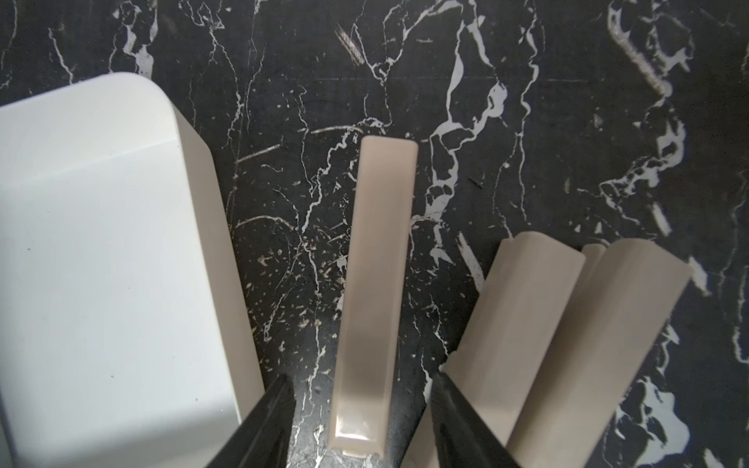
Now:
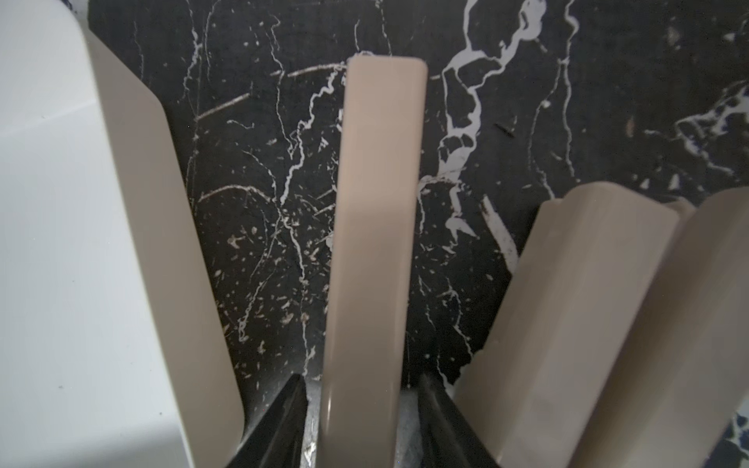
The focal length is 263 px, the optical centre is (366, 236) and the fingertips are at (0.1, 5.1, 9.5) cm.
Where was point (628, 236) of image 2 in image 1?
[552, 271]
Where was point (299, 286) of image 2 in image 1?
[314, 297]
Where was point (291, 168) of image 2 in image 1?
[311, 204]
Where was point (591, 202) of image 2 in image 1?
[527, 247]
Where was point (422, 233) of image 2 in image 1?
[412, 259]
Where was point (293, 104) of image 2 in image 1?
[314, 154]
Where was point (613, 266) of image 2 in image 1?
[542, 292]
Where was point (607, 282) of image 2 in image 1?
[538, 303]
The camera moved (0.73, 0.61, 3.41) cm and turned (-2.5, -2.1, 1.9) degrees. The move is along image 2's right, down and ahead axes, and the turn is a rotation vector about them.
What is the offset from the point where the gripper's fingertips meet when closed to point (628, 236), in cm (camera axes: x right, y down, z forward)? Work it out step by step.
Same point in image 1: (552, 271)
Lens distortion: small
Corrected for the turn = (552, 271) rotated by (2.5, 2.1, -1.9) degrees = (567, 254)
Shift in x = 567 − 628 = -61 px
Pixels from centre = 567 − 366 = 201 px
Depth = (focal length × move right − pixels from centre × move ahead) ÷ shift = (263 × 0.73 − 201 × 3.41) ÷ (-61) = (191.99 − 685.41) ÷ (-61) = -493.42 ÷ (-61) = 8.1 cm
Right of the camera = (x − centre x) × depth ÷ focal length = (628 − 366) × 8.1 ÷ 263 = 8.1 cm
Down from the camera = (y − centre y) × depth ÷ focal length = (236 − 236) × 8.1 ÷ 263 = 0.0 cm
From the fingertips = (right, down, depth) − fingertips = (8.1, 0.0, 8.1) − (0.1, 5.1, 9.5) = (8.0, -5.1, -1.4) cm
Between the fingers? no
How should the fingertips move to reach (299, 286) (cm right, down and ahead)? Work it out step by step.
Same point in image 1: (314, 297)
Lens distortion: small
Corrected for the turn = (314, 297) rotated by (2.5, 2.1, -1.9) degrees = (326, 286)
Shift in x = 326 − 299 = 27 px
Pixels from centre = 326 − 366 = -40 px
Depth = (focal length × move right − pixels from centre × move ahead) ÷ shift = (263 × 0.73 − (-40) × 3.41) ÷ 27 = (191.99 − (-136.4)) ÷ 27 = 328.39 ÷ 27 = 12.2 cm
Right of the camera ≈ -3.1 cm
Down from the camera ≈ 2.1 cm
From the fingertips = (right, down, depth) − fingertips = (-3.1, 2.1, 12.2) − (0.1, 5.1, 9.5) = (-3.2, -3.0, 2.7) cm
Between the fingers? no
